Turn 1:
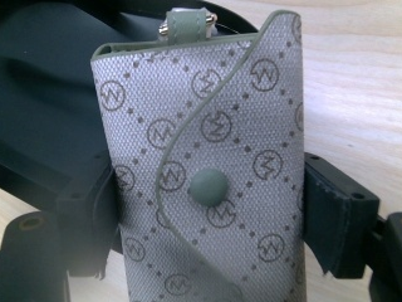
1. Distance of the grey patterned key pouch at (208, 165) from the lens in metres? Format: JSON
{"result_m": 0.074}
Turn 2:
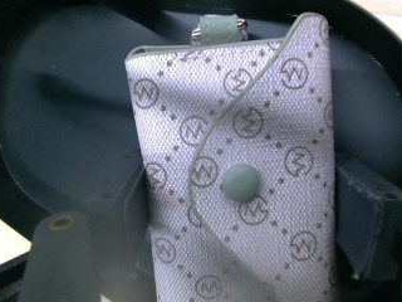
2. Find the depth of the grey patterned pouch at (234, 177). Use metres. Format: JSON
{"result_m": 0.075}
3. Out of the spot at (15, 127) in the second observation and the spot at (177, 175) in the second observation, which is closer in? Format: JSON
{"result": "spot at (177, 175) in the second observation"}
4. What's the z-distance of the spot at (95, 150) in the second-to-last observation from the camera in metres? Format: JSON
{"result_m": 0.197}
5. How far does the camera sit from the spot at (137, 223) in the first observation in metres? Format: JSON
{"result_m": 0.079}
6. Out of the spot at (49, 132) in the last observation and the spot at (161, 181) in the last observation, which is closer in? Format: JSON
{"result": "spot at (161, 181) in the last observation"}
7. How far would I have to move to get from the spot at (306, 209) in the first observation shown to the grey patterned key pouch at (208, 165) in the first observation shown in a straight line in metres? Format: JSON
{"result_m": 0.034}
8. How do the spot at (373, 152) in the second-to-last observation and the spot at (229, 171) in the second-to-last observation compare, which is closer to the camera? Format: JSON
{"result": "spot at (229, 171) in the second-to-last observation"}
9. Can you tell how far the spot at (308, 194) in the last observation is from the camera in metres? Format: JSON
{"result_m": 0.077}
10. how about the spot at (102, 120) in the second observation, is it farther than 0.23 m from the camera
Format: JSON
{"result": false}
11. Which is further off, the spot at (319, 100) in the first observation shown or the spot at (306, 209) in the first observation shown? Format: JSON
{"result": "spot at (319, 100) in the first observation shown"}
